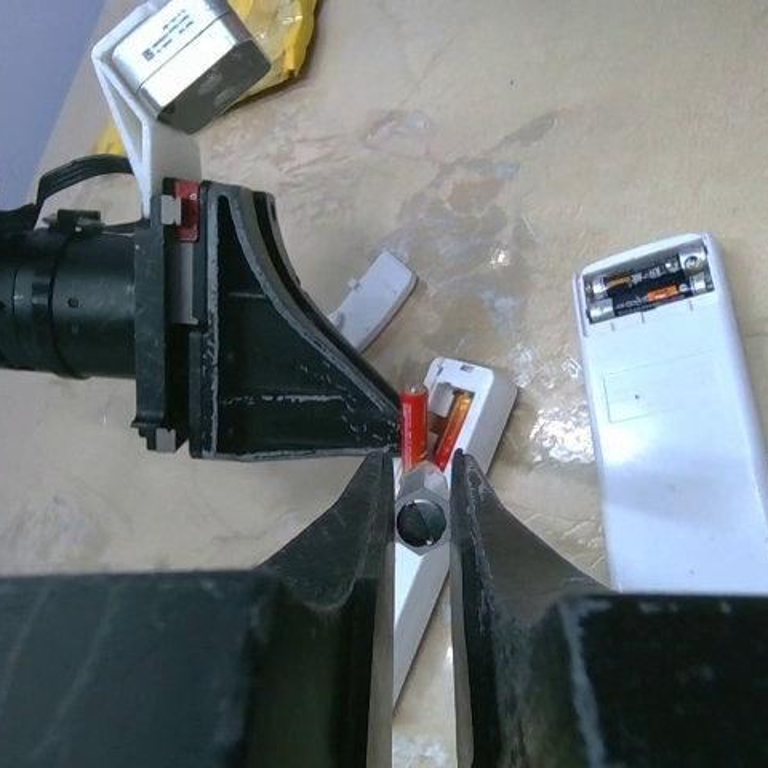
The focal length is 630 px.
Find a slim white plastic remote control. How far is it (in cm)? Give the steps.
Pixel: (682, 460)
Edges: (594, 440), (756, 409)
Apparent size = √((756 - 594)² + (440 - 409)²) = 165 px
True size ≈ 5.3 cm
Distance from the camera = focal length · true size / apparent size = 630 · 5.3 / 165 = 20.2 cm
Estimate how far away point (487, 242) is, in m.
0.295
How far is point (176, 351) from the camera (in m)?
0.222
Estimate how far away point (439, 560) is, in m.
0.253
